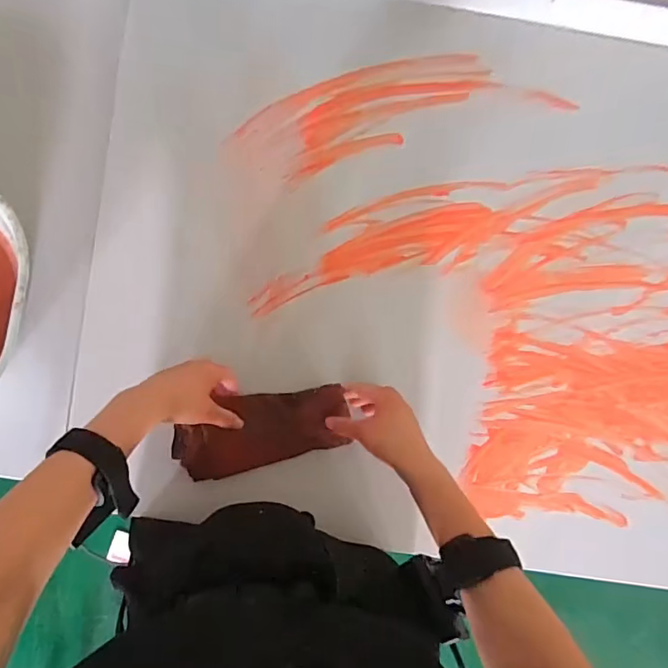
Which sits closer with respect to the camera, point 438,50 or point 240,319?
point 240,319

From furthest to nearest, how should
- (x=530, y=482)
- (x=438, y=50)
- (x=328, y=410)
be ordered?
(x=438, y=50), (x=530, y=482), (x=328, y=410)

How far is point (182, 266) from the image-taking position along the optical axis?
0.57 m

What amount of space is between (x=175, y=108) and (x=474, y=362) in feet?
1.39

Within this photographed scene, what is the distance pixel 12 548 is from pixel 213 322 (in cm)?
33.9

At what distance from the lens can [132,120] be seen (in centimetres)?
58.5

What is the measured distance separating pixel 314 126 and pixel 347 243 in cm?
13.1

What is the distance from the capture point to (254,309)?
1.868 feet

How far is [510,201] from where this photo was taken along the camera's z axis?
2.102ft

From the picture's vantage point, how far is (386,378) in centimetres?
57.1

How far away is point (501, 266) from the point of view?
2.088ft

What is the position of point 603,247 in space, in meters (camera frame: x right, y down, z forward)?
(0.293, -0.087, 0.659)

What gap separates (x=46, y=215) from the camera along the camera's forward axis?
1.830ft

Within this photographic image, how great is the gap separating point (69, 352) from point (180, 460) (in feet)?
0.55

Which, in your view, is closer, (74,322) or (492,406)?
(74,322)

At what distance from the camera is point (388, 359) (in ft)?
1.89

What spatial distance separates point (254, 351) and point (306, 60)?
1.036 feet

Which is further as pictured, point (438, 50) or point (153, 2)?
point (438, 50)

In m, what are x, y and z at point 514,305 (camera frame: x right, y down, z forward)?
(0.196, -0.024, 0.632)

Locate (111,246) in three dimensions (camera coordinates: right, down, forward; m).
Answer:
(-0.242, -0.092, 0.566)

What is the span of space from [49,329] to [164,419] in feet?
0.71

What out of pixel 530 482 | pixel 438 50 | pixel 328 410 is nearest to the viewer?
pixel 328 410

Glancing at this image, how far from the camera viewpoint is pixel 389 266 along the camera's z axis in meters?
0.60
